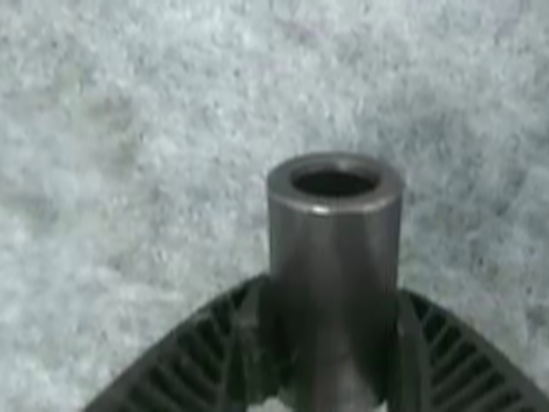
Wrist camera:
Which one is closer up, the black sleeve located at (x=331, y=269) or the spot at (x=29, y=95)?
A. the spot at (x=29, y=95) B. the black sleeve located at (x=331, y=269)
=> B. the black sleeve located at (x=331, y=269)
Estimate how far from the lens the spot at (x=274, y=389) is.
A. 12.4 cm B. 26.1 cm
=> A. 12.4 cm
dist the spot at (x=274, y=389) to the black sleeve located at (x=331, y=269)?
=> 2.4 cm
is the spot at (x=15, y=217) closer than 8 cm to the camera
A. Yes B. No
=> B. No
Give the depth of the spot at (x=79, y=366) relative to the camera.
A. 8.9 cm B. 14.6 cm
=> B. 14.6 cm
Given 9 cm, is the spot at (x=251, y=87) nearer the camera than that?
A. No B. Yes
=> A. No
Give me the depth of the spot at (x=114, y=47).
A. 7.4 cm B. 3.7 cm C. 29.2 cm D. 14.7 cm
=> D. 14.7 cm
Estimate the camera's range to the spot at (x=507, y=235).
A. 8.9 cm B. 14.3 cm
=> B. 14.3 cm
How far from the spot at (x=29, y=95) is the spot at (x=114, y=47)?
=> 1.7 cm
